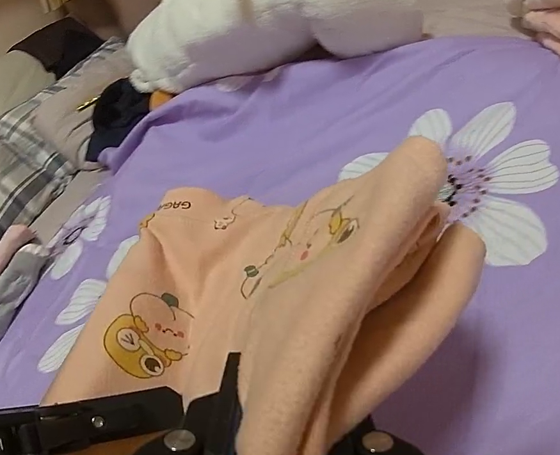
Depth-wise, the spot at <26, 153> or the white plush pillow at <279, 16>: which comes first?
the white plush pillow at <279, 16>
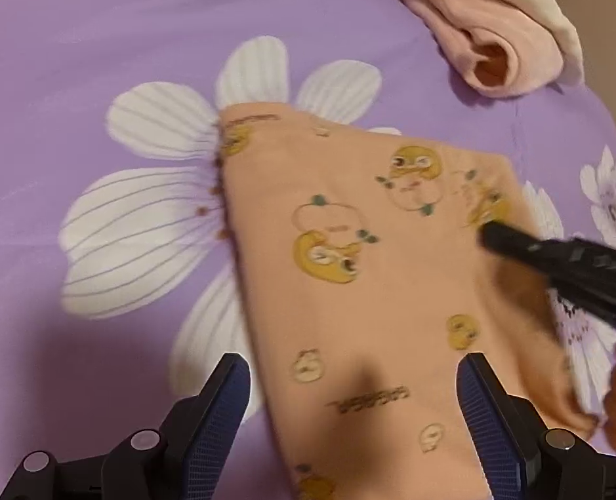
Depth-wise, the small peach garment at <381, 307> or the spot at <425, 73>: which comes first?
the small peach garment at <381, 307>
